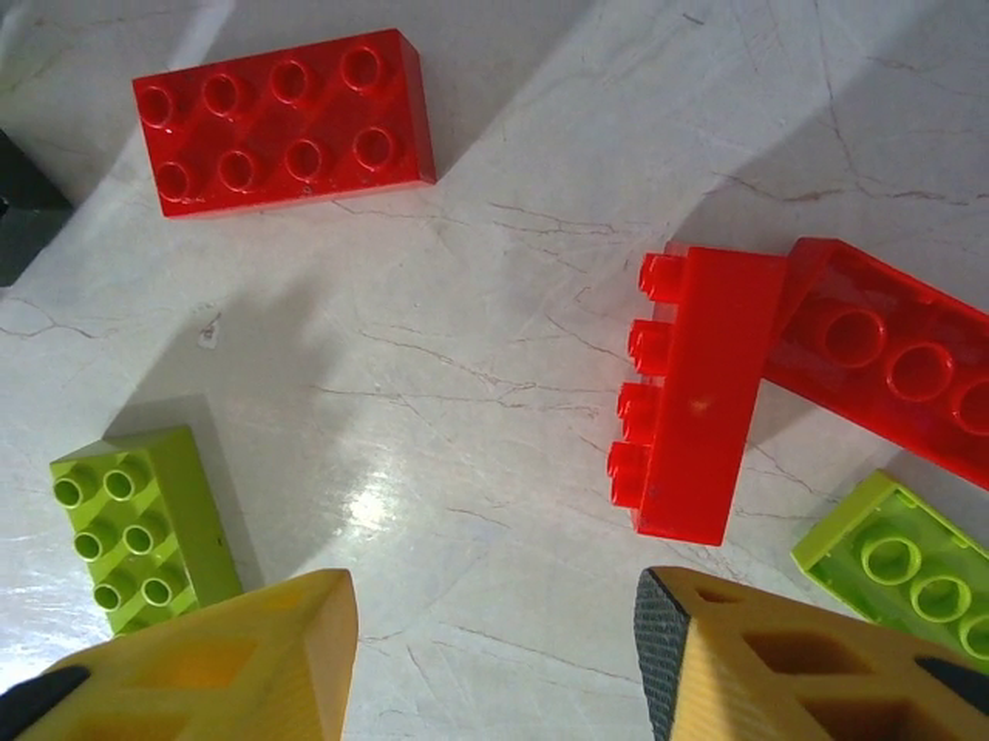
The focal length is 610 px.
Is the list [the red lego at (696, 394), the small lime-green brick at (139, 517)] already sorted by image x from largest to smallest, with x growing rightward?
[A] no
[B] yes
B

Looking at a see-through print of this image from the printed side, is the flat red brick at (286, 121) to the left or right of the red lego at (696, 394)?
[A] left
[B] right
A

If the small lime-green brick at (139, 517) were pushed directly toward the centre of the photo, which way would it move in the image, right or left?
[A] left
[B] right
B

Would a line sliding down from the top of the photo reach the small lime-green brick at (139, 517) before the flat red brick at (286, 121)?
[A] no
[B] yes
A

